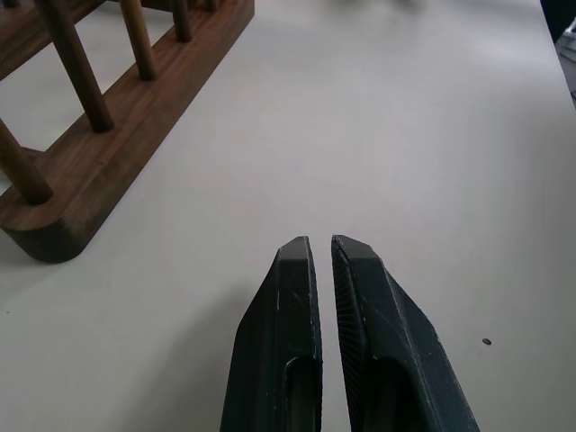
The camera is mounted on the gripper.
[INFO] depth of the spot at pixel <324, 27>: 0.252 m.
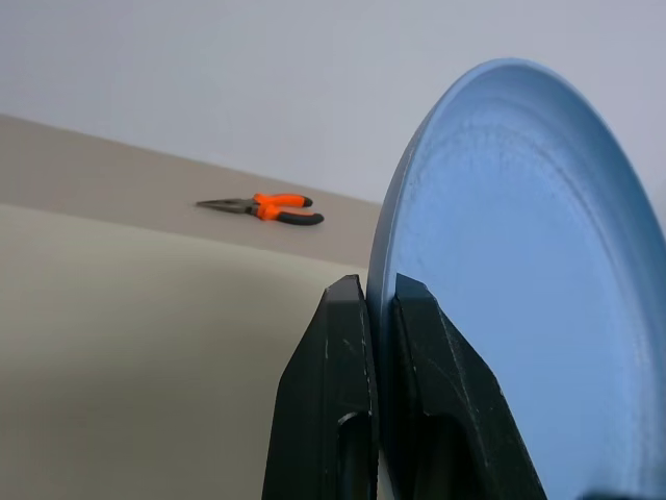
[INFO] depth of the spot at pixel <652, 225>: 0.202 m.
